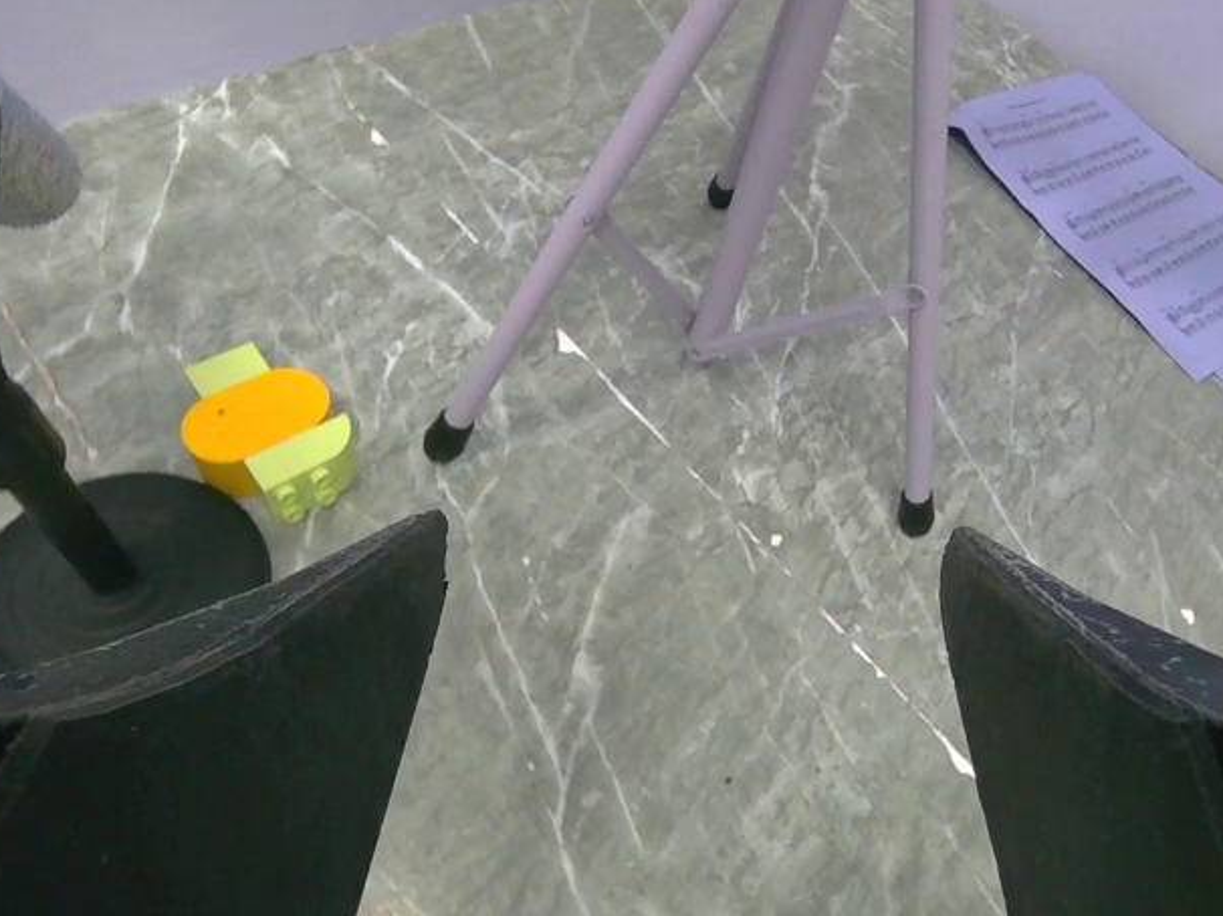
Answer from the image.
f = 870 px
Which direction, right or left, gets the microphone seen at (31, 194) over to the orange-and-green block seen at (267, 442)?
Right.
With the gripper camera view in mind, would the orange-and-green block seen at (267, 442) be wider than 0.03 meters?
Yes.
